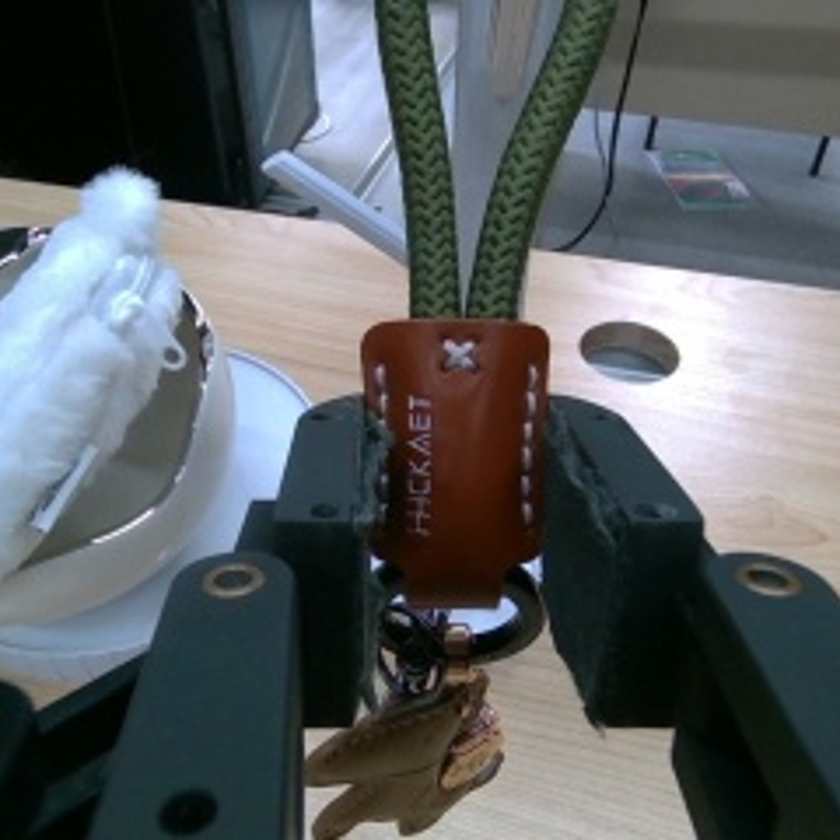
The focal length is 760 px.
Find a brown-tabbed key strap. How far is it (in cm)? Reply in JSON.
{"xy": [453, 372], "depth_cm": 8.9}
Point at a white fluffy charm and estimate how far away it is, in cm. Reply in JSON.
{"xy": [71, 348], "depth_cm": 18.9}
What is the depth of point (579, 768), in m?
0.238
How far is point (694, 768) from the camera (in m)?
0.072
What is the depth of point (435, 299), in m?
0.094
